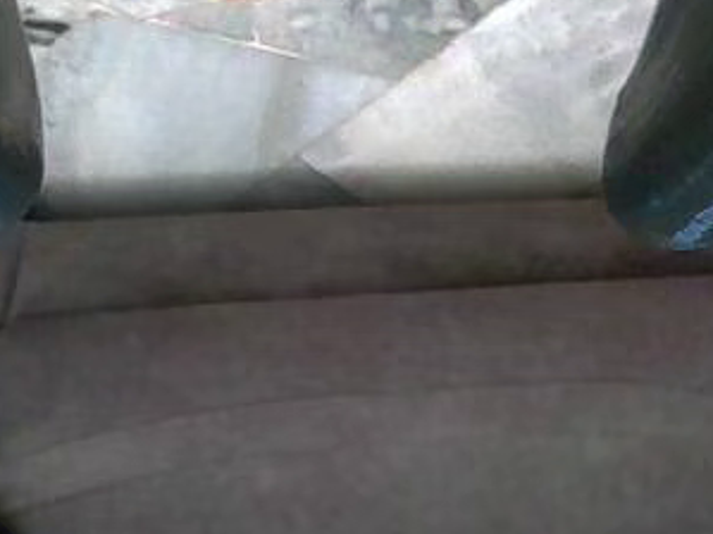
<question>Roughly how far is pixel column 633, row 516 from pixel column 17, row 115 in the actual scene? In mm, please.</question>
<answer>Approximately 868 mm.</answer>
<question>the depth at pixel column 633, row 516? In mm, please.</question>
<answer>Estimated at 876 mm.</answer>
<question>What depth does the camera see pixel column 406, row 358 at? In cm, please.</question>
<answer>It's roughly 86.8 cm from the lens.</answer>
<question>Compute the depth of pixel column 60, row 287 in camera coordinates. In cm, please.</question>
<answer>Approximately 94.2 cm.</answer>
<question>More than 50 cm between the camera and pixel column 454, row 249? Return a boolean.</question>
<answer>true</answer>
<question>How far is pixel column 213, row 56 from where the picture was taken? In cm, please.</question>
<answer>Approximately 95.6 cm.</answer>
